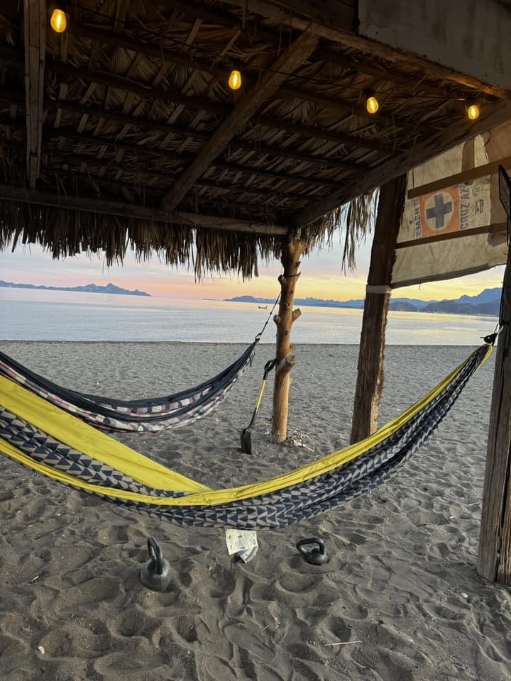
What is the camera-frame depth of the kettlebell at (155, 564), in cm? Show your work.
Edges: (156, 540), (146, 587)
Real size parallel to the image plane: about 14.9 cm
Size in the image = sqrt((156 - 146)^2 + (587 - 540)^2) = 48 px
Focal length: about 430 px
Distance from the camera = focal length * real size / size in the image = 430 * 14.9 / 48 = 133.5 cm
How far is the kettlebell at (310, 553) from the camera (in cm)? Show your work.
Edges: (296, 548), (325, 548)
Real size parallel to the image plane: about 10.2 cm
Size in the image = 325 - 296 = 29 px
Distance from the camera = focal length * real size / size in the image = 430 * 10.2 / 29 = 151.2 cm
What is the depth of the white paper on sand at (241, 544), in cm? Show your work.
Edges: (241, 529), (241, 562)
Real size parallel to the image plane: about 11.5 cm
Size in the image = 562 - 529 = 33 px
Distance from the camera = focal length * real size / size in the image = 430 * 11.5 / 33 = 149.8 cm
